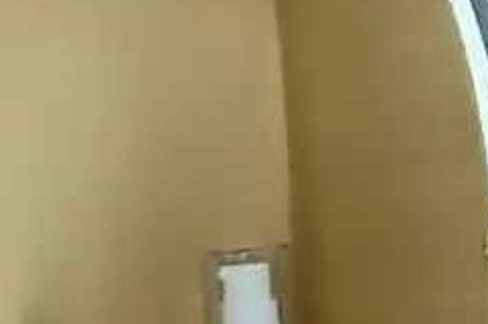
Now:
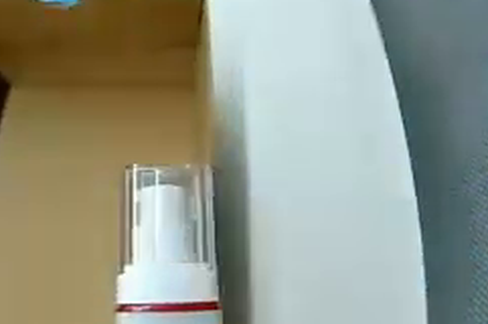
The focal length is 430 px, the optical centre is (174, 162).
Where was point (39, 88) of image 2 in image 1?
out of view
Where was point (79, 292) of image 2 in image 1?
[117, 185]
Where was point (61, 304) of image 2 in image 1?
[86, 206]
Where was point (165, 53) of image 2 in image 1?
out of view
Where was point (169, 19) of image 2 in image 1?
out of view
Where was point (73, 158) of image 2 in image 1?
out of view
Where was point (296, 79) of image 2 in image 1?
out of view
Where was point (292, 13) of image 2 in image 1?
out of view
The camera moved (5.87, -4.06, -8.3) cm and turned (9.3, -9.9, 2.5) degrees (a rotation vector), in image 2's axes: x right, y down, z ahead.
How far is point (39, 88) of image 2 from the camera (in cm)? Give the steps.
In image 1: out of view, so can't triangulate
Estimated depth ~ 27.5 cm
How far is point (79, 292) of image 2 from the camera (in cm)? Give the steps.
In image 1: (117, 185)
Lens distortion: too large to triangulate
Estimated depth ~ 22.7 cm
